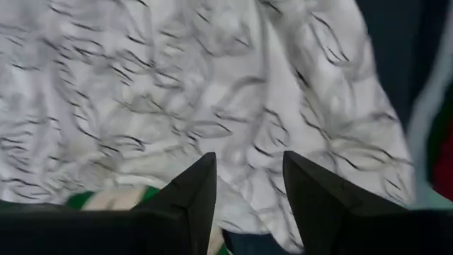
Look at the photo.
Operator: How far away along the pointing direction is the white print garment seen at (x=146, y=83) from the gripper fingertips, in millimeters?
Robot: About 122mm.
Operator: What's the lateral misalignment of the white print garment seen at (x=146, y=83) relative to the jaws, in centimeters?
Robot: 8.6cm left to line up with the white print garment seen at (x=146, y=83).
